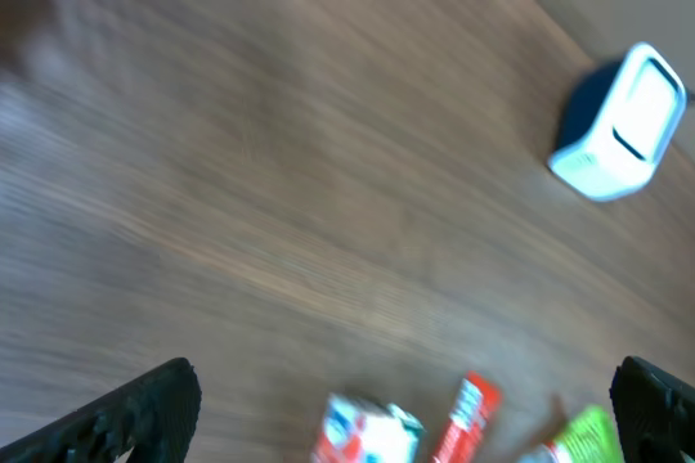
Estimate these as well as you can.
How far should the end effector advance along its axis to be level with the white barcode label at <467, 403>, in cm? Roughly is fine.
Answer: Roughly 17cm
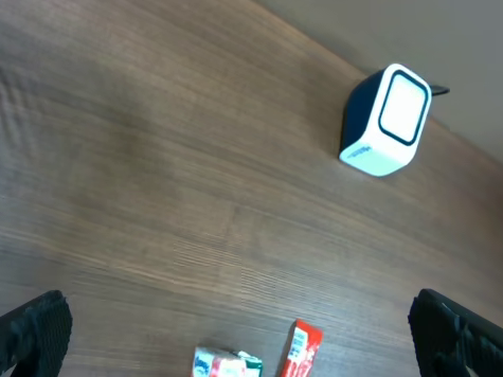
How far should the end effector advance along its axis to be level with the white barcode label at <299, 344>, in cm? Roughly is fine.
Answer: Roughly 19cm
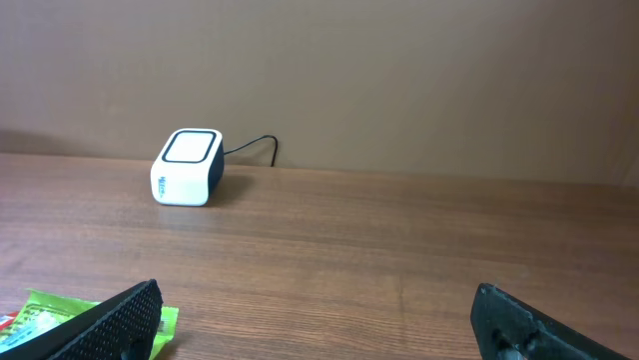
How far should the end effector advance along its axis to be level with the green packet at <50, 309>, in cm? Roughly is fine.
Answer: Roughly 13cm
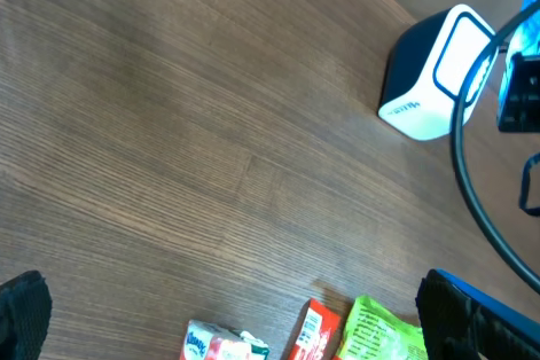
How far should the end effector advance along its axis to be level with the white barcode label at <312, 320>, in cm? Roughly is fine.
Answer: Roughly 17cm
